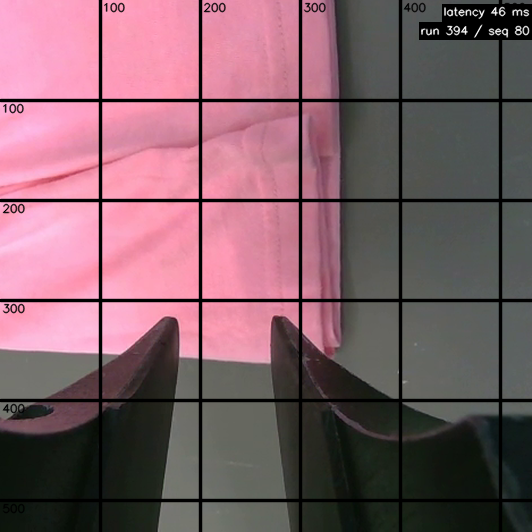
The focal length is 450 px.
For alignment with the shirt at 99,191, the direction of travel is left.
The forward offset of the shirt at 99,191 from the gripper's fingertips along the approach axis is 7.5 centimeters.
